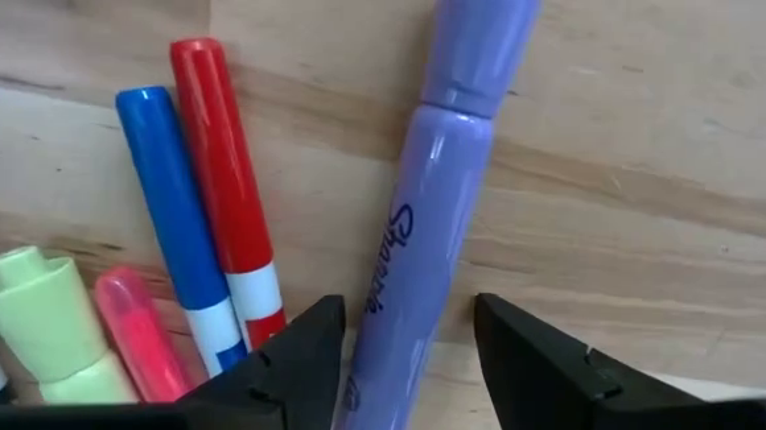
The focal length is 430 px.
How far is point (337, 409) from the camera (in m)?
0.118
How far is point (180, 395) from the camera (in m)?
0.109
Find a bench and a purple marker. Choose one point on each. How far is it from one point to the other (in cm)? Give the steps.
Bench: pixel (629, 158), depth ≈ 10.2 cm
Purple marker: pixel (404, 265), depth ≈ 9.2 cm
Gap across the image ≈ 6.0 cm
Depth gap = 10.2 − 9.2 = 1.0 cm
Distance = √(gap across the image² + depth gap²) = √(6.0² + 1.0²) = 6.1 cm
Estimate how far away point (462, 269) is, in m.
0.110
